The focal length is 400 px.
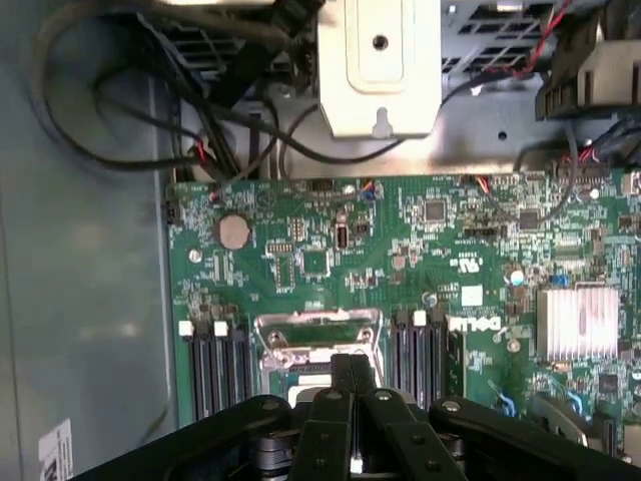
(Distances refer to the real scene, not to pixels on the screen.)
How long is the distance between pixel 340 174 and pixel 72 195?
149 mm

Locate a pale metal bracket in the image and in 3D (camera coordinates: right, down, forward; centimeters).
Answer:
(378, 69), at (2.3, -6.9, 15.3)

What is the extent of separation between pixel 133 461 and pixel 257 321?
16.8cm

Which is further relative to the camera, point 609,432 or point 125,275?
point 609,432

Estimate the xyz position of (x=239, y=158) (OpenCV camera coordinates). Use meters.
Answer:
(-0.052, -0.056, 0.254)

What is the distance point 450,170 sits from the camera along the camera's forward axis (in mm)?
253

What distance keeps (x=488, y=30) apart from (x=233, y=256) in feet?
0.591

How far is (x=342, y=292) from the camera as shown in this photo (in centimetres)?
24.4

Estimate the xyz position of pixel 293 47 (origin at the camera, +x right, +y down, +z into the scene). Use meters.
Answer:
(-0.011, -0.082, 0.162)

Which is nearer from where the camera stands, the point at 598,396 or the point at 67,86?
the point at 67,86

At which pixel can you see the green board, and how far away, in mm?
(401, 252), 242 mm

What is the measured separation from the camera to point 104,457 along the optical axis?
0.167 meters

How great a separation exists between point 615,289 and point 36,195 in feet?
0.984

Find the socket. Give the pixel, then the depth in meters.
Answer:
[318, 322], 0.245 meters

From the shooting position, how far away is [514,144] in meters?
0.252

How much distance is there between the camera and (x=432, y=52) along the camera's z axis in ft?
0.505

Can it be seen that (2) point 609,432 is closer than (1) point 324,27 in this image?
No

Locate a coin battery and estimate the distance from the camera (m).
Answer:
[233, 231], 0.236 m

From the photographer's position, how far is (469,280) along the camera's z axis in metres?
0.244

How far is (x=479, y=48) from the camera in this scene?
8.04 inches

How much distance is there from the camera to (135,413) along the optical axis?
0.645 ft

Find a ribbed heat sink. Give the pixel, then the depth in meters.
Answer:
(579, 322), 0.236 meters
